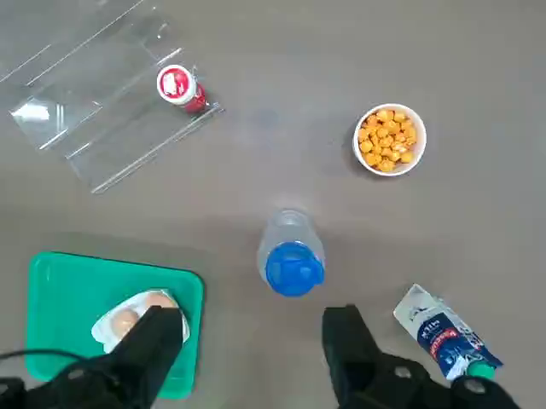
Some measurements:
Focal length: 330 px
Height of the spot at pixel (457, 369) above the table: 19.7 cm.
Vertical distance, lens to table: 61.7 cm.
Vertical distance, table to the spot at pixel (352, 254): 0.0 cm.
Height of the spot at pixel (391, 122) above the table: 5.8 cm.
